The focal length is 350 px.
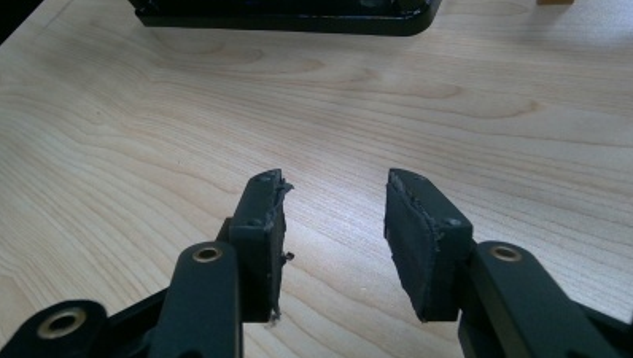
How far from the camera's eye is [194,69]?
26.0 cm

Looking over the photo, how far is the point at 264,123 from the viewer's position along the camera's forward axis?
20.9cm

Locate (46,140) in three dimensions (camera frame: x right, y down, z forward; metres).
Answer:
(-0.231, -0.033, 0.288)

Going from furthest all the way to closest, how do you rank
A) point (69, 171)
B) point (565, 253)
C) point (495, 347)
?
point (69, 171) → point (565, 253) → point (495, 347)

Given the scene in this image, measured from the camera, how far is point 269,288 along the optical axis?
0.253ft

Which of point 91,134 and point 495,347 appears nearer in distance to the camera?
point 495,347

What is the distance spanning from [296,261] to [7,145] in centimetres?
32.0

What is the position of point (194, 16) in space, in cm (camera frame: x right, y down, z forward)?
(-9.9, -13.2, 27.8)

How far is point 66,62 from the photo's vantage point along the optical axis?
344mm

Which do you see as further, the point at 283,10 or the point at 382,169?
the point at 283,10

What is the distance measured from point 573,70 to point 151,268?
0.758 ft

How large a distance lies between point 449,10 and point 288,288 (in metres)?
0.18

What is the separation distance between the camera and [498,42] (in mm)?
178

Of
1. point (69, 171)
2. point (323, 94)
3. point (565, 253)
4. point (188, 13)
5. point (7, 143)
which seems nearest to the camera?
point (565, 253)

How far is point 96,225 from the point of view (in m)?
0.22

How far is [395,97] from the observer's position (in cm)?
18.4

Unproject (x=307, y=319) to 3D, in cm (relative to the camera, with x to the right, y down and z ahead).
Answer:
(-0.4, 6.0, 14.7)

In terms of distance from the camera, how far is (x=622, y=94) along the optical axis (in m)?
0.15

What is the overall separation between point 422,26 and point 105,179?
0.23m

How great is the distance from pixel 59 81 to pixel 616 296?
1.417 feet

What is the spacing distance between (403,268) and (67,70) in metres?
0.39

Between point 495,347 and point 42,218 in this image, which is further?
point 42,218

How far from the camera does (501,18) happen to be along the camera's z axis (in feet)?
0.60
